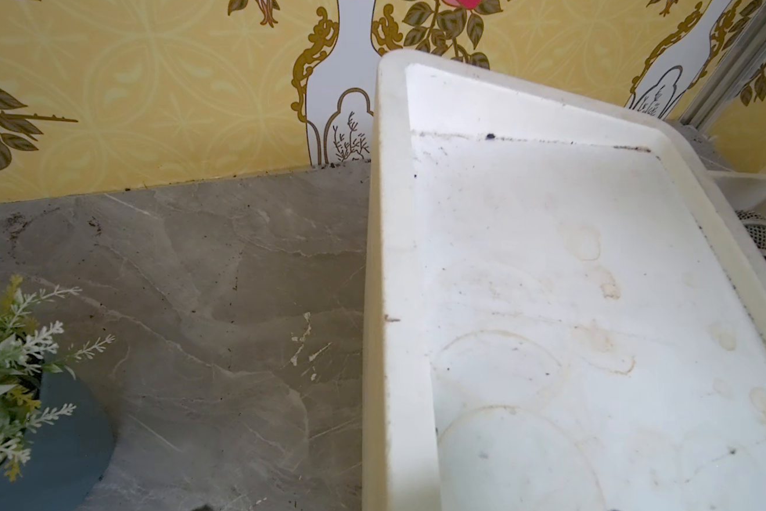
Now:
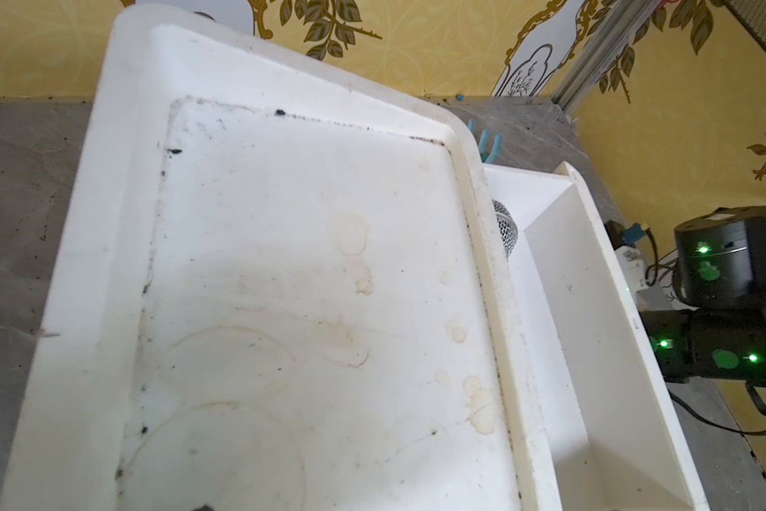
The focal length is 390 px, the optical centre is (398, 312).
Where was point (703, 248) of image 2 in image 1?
moved
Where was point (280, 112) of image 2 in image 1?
[490, 136]
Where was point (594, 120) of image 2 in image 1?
[737, 136]
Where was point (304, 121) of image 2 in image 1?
[512, 142]
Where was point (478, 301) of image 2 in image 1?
[736, 304]
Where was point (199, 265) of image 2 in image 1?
[452, 274]
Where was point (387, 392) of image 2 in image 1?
[665, 402]
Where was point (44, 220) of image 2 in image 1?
[235, 273]
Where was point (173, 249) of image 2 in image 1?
[428, 260]
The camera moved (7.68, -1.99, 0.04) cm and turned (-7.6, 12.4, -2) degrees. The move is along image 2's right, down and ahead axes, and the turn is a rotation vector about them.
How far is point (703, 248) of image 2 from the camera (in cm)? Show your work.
In image 1: it moved, so can't triangulate
Depth ≈ 27.5 cm
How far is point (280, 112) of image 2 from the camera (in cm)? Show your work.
In image 1: (490, 136)
Lens distortion: small, but non-square pixels can throw off triangulation
Depth ≈ 22.1 cm
